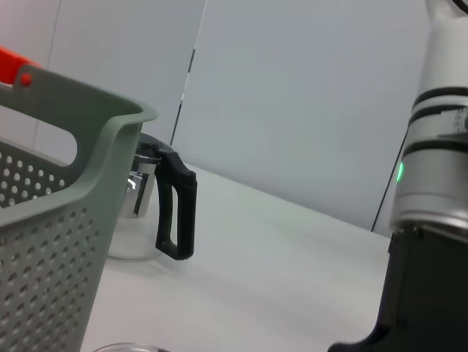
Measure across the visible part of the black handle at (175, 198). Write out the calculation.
Actual span ≈ 10.8 cm
Endpoints: (175, 152), (177, 259)
Span in the image = sqrt((177 - 175)^2 + (259 - 152)^2) = 107 px
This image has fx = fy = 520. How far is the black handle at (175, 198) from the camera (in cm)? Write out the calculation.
Depth = focal length * actual span / span in the image = 520 * 10.8 / 107 = 52.5 cm
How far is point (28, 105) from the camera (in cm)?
37.6
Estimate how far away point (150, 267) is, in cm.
54.3
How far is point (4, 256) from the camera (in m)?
0.234
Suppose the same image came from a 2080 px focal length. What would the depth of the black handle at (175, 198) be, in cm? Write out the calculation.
Depth = focal length * actual span / span in the image = 2080 * 10.8 / 107 = 209.9 cm
